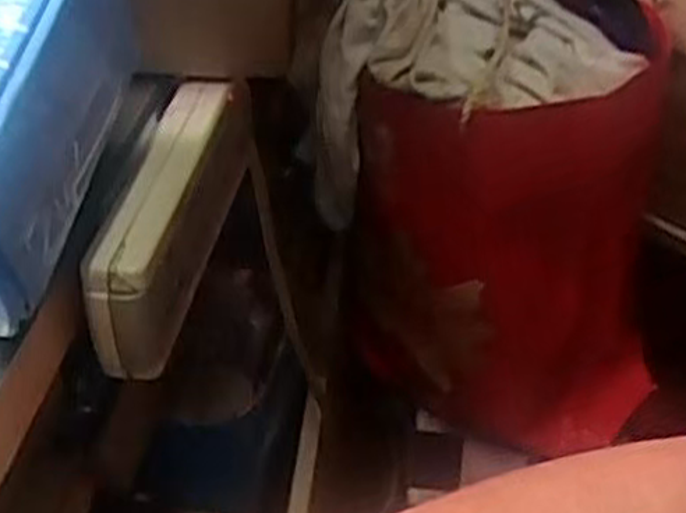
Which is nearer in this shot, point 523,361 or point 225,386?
point 225,386

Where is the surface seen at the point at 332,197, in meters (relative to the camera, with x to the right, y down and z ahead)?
(-0.008, -0.048, 0.824)

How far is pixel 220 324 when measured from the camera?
720 millimetres

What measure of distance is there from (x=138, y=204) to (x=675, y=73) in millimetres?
459

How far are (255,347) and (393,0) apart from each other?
10.80 inches

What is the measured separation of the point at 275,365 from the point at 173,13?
281 mm

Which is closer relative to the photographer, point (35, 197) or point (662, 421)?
point (35, 197)

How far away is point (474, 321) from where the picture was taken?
0.824m

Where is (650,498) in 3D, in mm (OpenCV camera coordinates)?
(107, 85, 350)

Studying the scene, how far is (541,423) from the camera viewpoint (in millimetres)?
912

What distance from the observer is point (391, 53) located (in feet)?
2.358

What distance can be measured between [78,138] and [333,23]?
425mm

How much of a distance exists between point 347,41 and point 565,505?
1.668 ft

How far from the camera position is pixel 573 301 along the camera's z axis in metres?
0.850

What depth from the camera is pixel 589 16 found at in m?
0.755

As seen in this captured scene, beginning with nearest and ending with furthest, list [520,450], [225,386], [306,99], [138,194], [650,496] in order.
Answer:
1. [650,496]
2. [138,194]
3. [225,386]
4. [306,99]
5. [520,450]

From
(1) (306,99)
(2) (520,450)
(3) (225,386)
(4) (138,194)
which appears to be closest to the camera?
(4) (138,194)

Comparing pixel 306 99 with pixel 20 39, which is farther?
pixel 306 99

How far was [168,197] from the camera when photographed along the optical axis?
1.453 ft

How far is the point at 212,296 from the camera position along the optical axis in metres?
0.716

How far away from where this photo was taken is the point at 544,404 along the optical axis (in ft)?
2.970

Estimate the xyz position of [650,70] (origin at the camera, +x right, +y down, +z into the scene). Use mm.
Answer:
(218, -132, 709)

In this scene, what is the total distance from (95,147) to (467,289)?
440 mm
